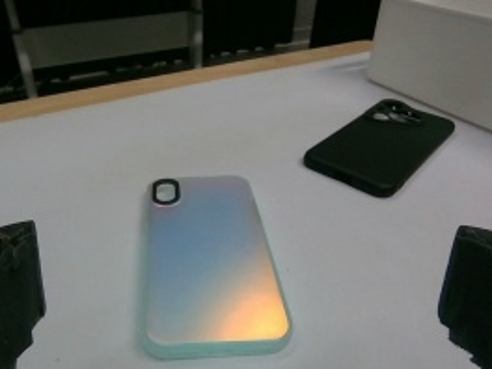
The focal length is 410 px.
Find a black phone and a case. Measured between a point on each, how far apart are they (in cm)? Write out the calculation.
Black phone: at (375, 153), depth ≈ 33.3 cm
Case: at (215, 312), depth ≈ 20.4 cm
Difference across the image ≈ 17.0 cm
Depth difference = 33.3 - 20.4 = 12.9 cm
Straight-line distance = sqrt(difference across the image^2 + depth difference^2) = sqrt(17.0^2 + 12.9^2) = 21.3 cm
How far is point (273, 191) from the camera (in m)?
0.305
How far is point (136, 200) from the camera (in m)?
0.291
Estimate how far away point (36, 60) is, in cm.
158.2
